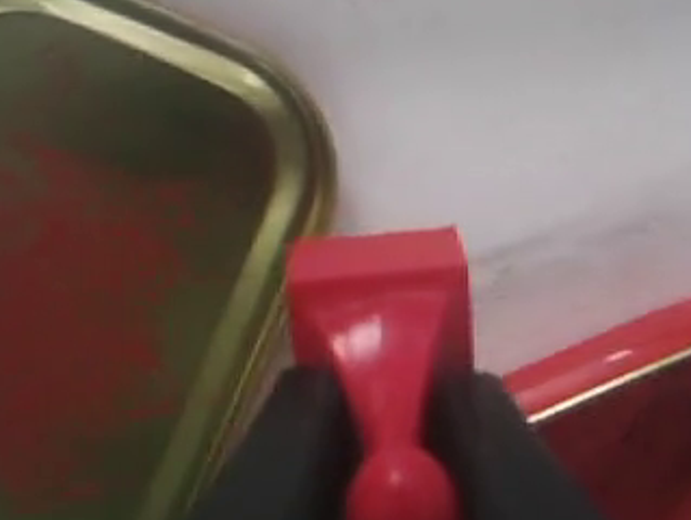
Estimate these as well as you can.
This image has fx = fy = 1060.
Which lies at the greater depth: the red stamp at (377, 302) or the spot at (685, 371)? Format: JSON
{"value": "spot at (685, 371)"}

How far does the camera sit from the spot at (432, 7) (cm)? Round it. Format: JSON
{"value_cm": 20}

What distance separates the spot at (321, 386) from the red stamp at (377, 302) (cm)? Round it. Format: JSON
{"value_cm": 1}

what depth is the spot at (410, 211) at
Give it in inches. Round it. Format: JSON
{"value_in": 8}

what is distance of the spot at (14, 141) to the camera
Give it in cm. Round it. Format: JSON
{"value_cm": 20}

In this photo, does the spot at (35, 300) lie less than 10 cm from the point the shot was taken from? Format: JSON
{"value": false}

